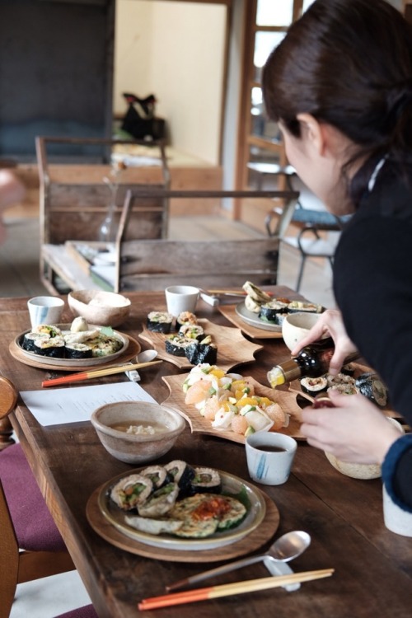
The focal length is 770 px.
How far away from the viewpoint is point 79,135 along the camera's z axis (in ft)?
22.8

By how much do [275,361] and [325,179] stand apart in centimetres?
83

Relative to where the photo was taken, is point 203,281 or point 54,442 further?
point 203,281

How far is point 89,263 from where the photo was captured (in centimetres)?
356

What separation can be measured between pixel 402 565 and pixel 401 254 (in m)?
0.45

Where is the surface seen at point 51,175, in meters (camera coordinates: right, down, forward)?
(-1.37, -1.18, 6.79)

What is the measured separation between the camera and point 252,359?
1759 mm

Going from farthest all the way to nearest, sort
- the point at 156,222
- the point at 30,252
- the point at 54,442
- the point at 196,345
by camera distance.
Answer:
the point at 30,252 → the point at 156,222 → the point at 196,345 → the point at 54,442

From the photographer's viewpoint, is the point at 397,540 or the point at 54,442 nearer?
the point at 397,540

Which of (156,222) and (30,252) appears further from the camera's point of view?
(30,252)

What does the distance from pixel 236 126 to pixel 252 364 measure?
19.3 ft

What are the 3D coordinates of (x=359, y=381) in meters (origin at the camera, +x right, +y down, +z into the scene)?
(0.31, 0.15, 1.55)

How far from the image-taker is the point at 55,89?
6.78m

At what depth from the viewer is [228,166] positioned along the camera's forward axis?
7.52 metres

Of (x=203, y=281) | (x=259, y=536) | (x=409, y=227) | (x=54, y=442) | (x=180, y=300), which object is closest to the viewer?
(x=409, y=227)

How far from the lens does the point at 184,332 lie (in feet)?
6.02

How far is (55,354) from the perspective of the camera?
1667 millimetres

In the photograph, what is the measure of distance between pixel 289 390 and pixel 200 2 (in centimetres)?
615

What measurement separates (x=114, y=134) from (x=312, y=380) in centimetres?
761

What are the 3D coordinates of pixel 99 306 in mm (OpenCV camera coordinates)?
(-261, -5, 1878)

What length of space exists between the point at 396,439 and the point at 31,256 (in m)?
4.71

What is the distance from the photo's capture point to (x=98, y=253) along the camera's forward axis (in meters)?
3.74

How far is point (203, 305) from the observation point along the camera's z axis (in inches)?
86.4
